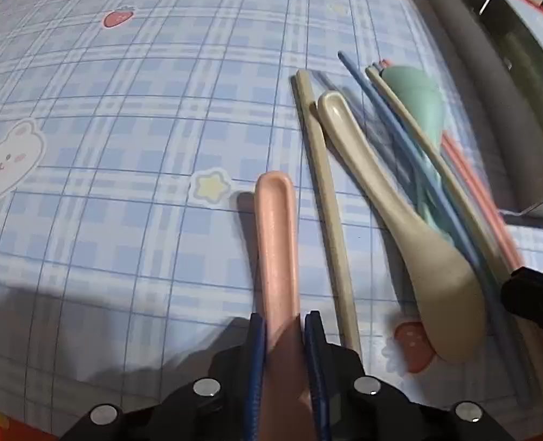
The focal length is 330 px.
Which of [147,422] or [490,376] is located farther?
[490,376]

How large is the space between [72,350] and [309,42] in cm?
22.3

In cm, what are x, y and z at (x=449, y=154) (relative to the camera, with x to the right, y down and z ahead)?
(10.0, -3.9, 16.7)

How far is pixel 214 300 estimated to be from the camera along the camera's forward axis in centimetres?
13.1

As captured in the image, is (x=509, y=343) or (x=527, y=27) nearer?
(x=509, y=343)

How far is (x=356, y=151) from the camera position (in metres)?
0.159

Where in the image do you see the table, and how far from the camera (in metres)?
[122, 113], 0.164 metres

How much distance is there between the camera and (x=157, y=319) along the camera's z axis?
0.126 meters

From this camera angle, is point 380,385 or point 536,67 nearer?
point 380,385

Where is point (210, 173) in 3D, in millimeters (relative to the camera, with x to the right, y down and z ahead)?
(-29, -22, 154)

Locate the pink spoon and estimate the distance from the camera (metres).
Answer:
[278,275], 0.129 metres

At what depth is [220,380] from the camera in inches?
3.16

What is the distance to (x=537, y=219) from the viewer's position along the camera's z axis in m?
0.166

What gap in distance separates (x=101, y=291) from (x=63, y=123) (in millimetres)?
104

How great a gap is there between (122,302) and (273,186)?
0.080 metres

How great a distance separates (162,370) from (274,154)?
110 mm

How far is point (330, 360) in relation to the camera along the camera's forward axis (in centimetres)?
8.6

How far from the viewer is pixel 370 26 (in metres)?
0.219

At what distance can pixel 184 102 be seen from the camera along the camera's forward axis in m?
0.170
